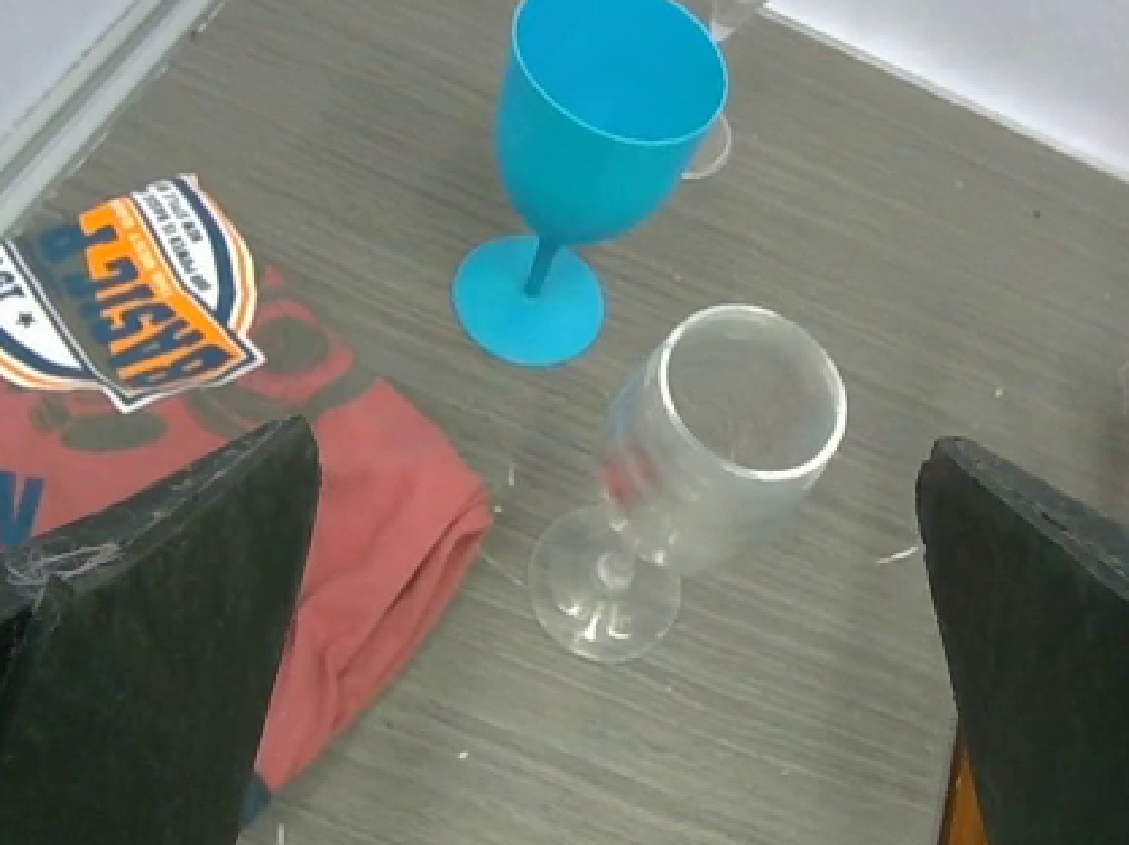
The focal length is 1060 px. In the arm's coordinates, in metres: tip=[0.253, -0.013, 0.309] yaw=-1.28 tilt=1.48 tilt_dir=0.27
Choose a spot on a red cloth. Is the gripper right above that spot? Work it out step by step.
Red cloth: pixel (20, 388)
Where the gripper would land: (400, 817)
Offset right in the image: about -0.161 m
Offset up in the image: about 0.129 m
Image right, in the arm's axes = (cos(yaw), sin(yaw)) = (cos(-1.28), sin(-1.28)) = (0.287, -0.958)
Image up, in the arm's axes = (-sin(yaw), cos(yaw)) = (0.958, 0.287)
Move = offset right * image right + offset up * image up = -0.161 * (0.287, -0.958) + 0.129 * (0.958, 0.287) = (0.077, 0.191) m
New position = tip + move = (0.253, -0.013) + (0.077, 0.191) = (0.330, 0.178) m
Distance to move = sqrt(0.077^2 + 0.191^2) = 0.206 m
Lined up (within 0.02 m)? 0.206 >= 0.02, so no
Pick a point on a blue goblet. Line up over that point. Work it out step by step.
Blue goblet: pixel (615, 77)
Where the gripper would land: (400, 817)
Offset right in the image: about 0.039 m
Offset up in the image: about 0.260 m
Image right, in the arm's axes = (cos(yaw), sin(yaw)) = (cos(-1.28), sin(-1.28)) = (0.287, -0.958)
Image up, in the arm's axes = (-sin(yaw), cos(yaw)) = (0.958, 0.287)
Move = offset right * image right + offset up * image up = 0.039 * (0.287, -0.958) + 0.260 * (0.958, 0.287) = (0.260, 0.037) m
New position = tip + move = (0.253, -0.013) + (0.260, 0.037) = (0.513, 0.024) m
Distance to move = sqrt(0.260^2 + 0.037^2) = 0.263 m
Lined up already (within 0.02 m)? 0.263 >= 0.02, so no
